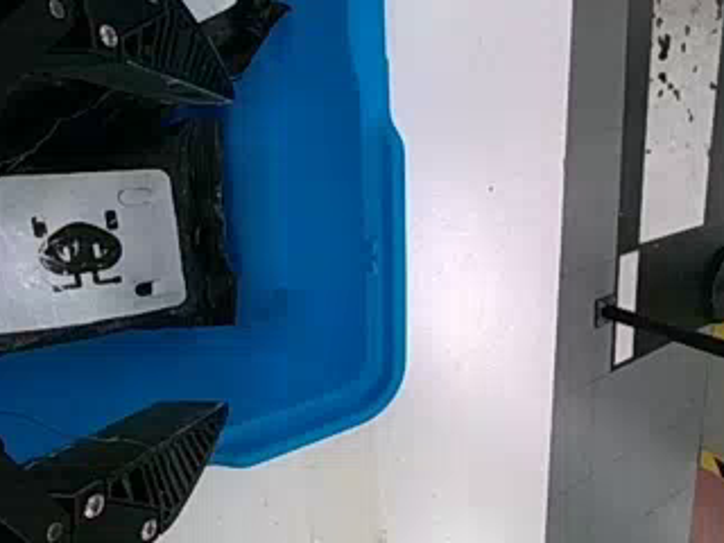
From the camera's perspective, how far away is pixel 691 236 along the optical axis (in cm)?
175.1

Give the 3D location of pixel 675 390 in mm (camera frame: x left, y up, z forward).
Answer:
(-1308, -498, 1928)

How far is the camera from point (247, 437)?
19.2 centimetres

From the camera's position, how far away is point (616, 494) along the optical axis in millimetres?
1886

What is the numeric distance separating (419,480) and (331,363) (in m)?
0.163

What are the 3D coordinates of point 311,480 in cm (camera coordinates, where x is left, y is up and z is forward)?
(3.0, -12.5, 29.5)

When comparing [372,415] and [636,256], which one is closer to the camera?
[372,415]

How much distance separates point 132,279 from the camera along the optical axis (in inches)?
7.67

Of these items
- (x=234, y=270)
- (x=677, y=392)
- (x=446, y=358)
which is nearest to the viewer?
(x=234, y=270)

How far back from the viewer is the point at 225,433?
19.1 cm

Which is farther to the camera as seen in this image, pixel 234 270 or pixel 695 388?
pixel 695 388

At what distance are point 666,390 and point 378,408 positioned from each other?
2.139m

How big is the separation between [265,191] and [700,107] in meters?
1.919

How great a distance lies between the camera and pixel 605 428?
1748mm

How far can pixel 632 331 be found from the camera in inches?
66.72

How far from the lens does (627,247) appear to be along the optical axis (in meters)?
1.587

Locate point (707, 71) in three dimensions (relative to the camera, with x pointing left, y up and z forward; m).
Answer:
(-1.196, 0.697, 1.583)

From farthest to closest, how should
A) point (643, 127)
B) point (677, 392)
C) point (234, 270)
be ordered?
point (677, 392) → point (643, 127) → point (234, 270)

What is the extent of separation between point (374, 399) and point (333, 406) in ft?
0.057

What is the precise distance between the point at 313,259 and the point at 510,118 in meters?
0.165

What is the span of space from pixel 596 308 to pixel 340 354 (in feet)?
5.144

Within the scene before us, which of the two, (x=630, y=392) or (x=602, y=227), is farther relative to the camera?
(x=630, y=392)

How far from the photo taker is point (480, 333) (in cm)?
33.2
